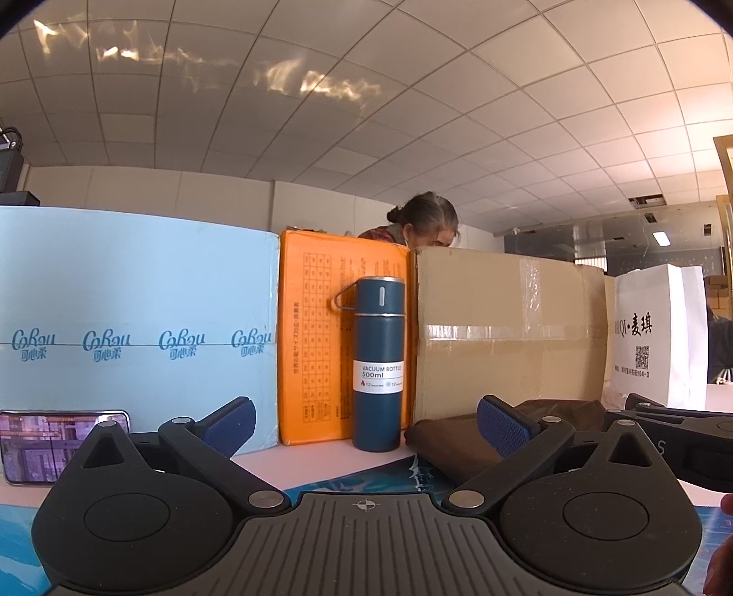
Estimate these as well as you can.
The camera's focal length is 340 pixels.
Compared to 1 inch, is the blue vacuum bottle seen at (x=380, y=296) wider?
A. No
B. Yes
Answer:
B.
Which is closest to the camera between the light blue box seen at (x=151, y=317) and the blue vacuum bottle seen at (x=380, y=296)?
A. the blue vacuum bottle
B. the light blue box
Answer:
B.
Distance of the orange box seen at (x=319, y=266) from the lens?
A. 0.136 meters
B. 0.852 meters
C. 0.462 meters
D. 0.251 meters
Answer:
C.
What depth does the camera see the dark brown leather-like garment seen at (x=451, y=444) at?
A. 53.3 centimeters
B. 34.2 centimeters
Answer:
B.
